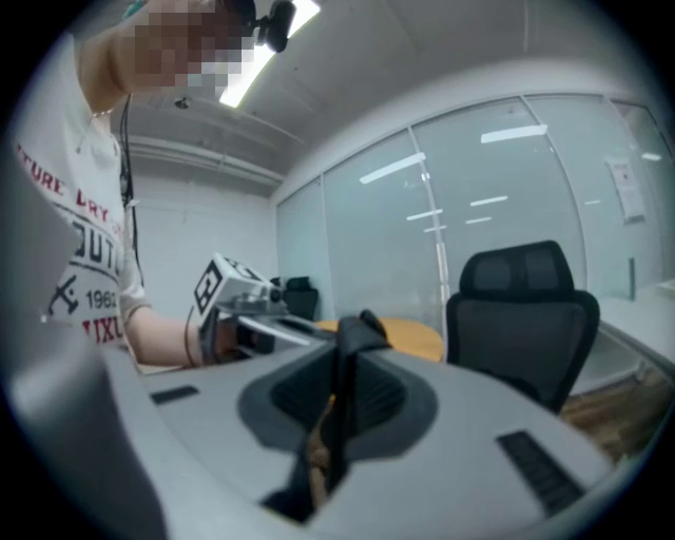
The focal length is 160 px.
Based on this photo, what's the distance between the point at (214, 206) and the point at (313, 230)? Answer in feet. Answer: Looks like 5.3 feet.
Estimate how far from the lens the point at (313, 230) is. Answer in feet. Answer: It's roughly 5.9 feet from the lens.
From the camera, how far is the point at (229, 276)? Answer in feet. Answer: Around 0.5 feet.
